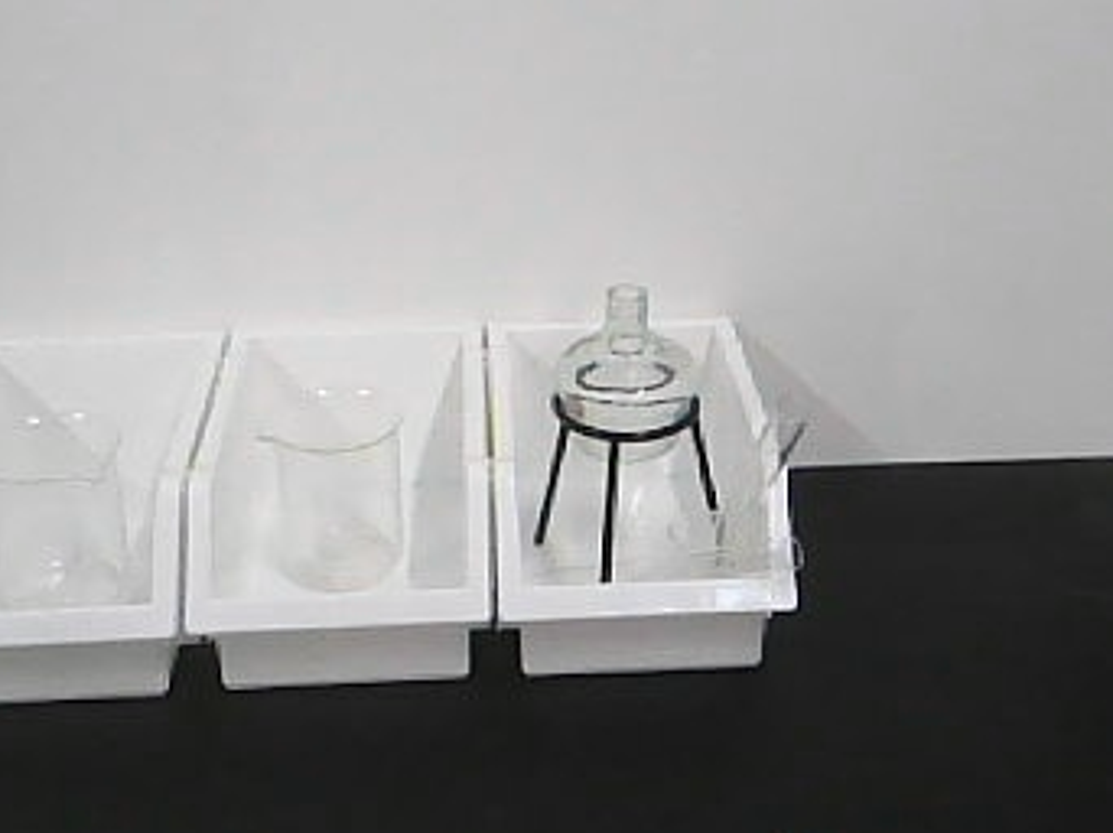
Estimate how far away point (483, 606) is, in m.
0.819
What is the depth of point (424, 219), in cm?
97.2
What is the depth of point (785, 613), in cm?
82.3
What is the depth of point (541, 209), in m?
0.980
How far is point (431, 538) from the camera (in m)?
0.972
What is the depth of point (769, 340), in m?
1.023
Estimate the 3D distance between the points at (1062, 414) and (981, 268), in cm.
12.5
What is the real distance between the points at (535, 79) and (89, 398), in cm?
33.7
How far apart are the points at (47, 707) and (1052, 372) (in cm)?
64.7
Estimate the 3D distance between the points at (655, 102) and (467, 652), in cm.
34.4
